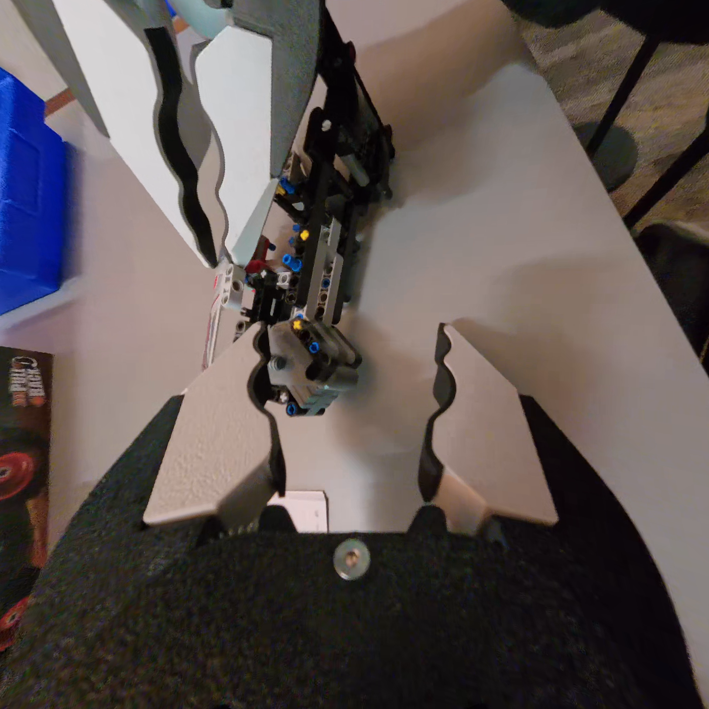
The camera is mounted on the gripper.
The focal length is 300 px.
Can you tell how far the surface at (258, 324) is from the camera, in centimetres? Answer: That's 12.5 cm.
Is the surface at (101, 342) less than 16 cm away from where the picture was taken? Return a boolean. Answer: False
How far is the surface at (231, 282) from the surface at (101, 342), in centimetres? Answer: Straight line: 18.0 cm.
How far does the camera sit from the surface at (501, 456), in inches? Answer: The surface at (501, 456) sits about 2.8 in away.
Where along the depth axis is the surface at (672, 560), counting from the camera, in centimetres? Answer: It's about 13.2 cm away.
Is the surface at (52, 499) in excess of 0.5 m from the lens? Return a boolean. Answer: False
